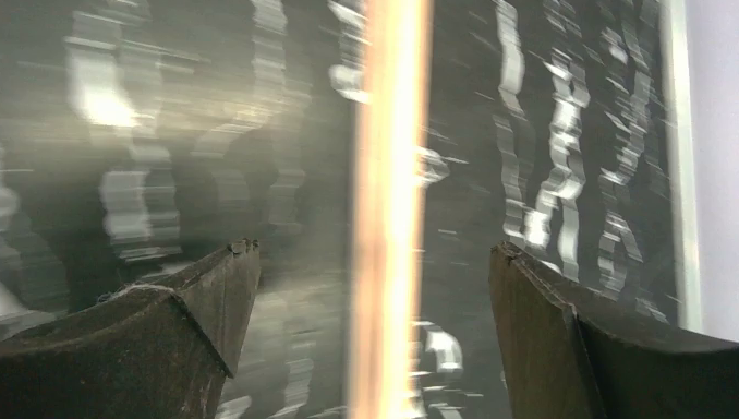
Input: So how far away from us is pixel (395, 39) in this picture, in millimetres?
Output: roughly 222 mm
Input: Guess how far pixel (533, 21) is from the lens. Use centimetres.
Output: roughly 25.9 cm
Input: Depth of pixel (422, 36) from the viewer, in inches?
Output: roughly 9.0 in
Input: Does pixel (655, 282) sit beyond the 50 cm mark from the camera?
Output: no
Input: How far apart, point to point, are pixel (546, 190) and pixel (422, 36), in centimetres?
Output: roughly 11.7 cm
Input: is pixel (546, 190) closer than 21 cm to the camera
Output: no
